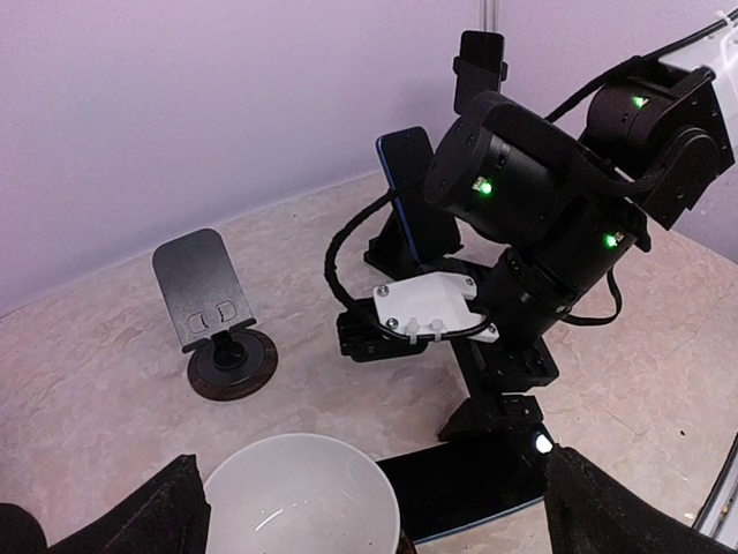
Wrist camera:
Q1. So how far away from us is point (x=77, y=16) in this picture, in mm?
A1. Around 376 millimetres.

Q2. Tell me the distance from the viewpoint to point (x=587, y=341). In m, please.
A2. Around 0.377 metres.

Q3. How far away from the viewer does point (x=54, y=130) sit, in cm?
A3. Around 43.3 centimetres.

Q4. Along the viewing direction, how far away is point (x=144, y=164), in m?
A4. Around 0.541 metres.

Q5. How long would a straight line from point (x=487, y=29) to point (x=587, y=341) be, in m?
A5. Around 0.741 metres.

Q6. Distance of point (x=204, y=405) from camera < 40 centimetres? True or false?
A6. True.

